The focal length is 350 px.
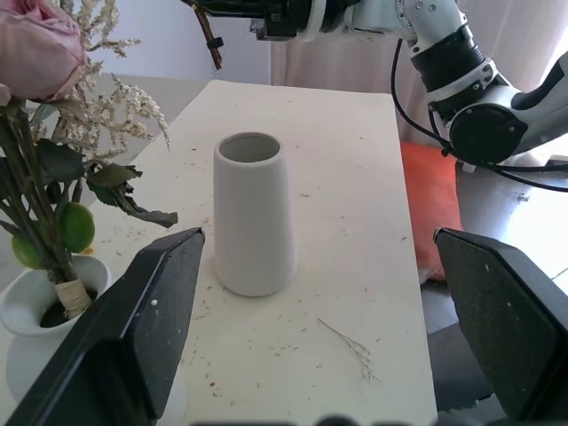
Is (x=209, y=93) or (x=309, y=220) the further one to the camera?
(x=209, y=93)

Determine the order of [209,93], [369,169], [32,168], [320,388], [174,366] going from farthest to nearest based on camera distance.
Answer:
[209,93], [369,169], [320,388], [32,168], [174,366]

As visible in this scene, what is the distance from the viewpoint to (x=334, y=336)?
0.30 metres

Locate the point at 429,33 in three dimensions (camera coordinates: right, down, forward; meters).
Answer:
(0.132, -0.170, 0.318)

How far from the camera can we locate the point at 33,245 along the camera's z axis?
163 mm

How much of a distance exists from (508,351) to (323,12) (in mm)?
299

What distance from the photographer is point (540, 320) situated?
0.200 feet

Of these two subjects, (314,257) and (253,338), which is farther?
(314,257)

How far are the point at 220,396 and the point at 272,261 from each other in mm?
113

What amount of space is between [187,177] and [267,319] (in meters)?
0.25

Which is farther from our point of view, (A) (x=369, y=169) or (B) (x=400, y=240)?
(A) (x=369, y=169)

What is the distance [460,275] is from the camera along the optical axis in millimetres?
90

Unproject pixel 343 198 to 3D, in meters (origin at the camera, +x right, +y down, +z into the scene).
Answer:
(0.076, -0.024, 0.456)

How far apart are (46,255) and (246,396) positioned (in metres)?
0.17

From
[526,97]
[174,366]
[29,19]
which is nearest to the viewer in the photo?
[174,366]

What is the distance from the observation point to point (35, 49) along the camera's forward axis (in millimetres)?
111

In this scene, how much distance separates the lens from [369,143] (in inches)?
22.76

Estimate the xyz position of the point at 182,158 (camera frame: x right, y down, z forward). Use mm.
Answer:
(-154, -87, 519)

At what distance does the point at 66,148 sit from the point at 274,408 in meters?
0.22

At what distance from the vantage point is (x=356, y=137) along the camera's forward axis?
1.949 ft

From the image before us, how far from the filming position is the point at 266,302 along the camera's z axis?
328 millimetres

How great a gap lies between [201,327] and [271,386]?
0.266ft

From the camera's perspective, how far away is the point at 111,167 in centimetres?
14.9
